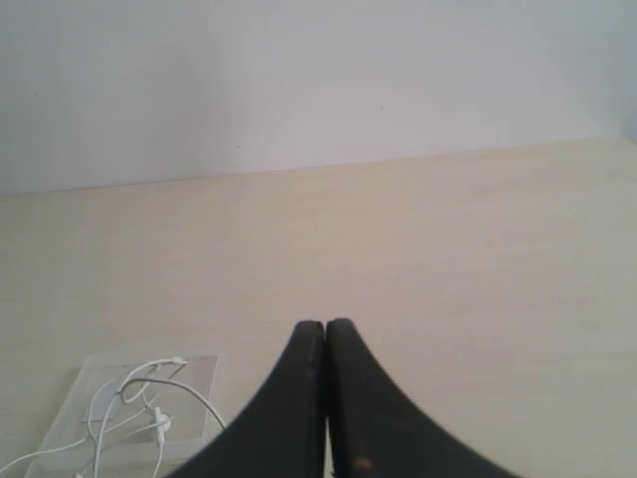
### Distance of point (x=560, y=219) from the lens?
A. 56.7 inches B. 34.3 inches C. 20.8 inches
C. 20.8 inches

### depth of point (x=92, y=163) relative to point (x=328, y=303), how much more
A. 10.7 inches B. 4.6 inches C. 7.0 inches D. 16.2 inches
A. 10.7 inches

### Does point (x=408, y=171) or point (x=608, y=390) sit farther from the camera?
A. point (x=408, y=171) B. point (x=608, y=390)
A. point (x=408, y=171)

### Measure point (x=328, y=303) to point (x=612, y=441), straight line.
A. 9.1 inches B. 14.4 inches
A. 9.1 inches

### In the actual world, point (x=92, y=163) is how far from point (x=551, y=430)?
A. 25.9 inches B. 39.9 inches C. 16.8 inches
A. 25.9 inches

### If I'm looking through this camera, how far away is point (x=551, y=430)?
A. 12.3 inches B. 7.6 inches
A. 12.3 inches

